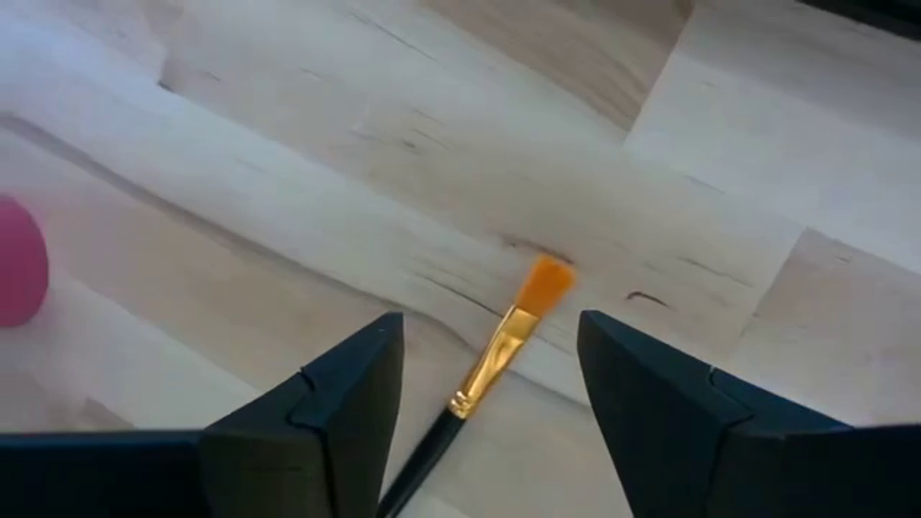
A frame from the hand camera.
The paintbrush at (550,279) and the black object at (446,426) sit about 6.1 cm from each other.
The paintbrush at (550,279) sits 14.5 cm from the camera.
